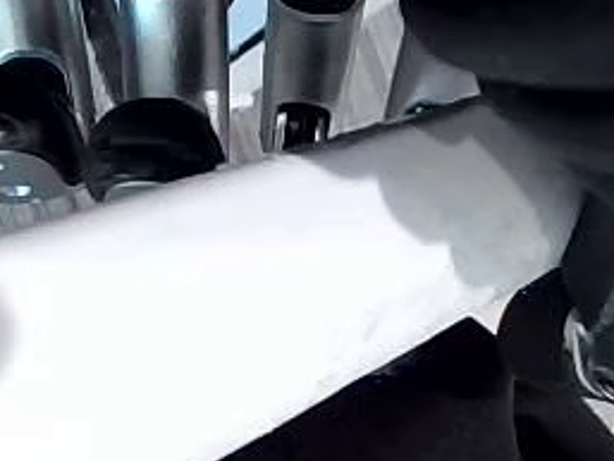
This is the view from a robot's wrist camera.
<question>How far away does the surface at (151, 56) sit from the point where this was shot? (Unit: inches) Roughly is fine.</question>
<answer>6 inches</answer>
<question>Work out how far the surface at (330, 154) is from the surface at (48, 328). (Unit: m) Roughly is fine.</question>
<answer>0.04 metres</answer>
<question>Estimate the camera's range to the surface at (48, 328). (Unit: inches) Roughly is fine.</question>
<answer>3 inches</answer>
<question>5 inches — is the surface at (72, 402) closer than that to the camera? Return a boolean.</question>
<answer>true</answer>
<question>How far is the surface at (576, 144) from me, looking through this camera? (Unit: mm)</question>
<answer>64 millimetres</answer>
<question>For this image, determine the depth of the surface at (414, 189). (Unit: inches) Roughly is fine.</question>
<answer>3 inches</answer>
